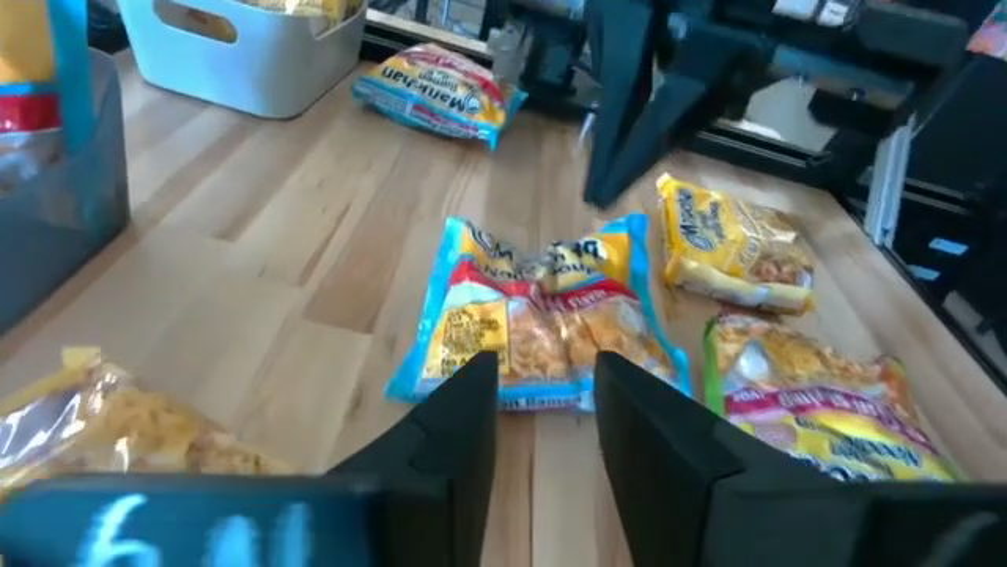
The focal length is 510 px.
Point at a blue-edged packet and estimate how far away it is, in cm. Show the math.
Position in the image: (438, 93)
Opposite edges: (381, 64), (505, 126)
Size in pixels = √((505 − 381)² + (126 − 64)²) = 139 px
Real size ≈ 12.1 cm
Depth = focal length × real size / size in pixels = 510 × 12.1 / 139 = 44.4 cm
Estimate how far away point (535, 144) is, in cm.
49.2
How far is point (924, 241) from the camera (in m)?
0.631
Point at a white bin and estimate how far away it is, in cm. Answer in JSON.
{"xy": [268, 73], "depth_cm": 37.5}
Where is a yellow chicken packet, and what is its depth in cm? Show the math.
Position in the image: (740, 260)
Opposite edges: (664, 228), (813, 272)
Size in pixels = √((813 − 664)² + (272 − 228)²) = 155 px
Real size ≈ 10.9 cm
Depth = focal length × real size / size in pixels = 510 × 10.9 / 155 = 35.9 cm
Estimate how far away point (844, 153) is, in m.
0.578
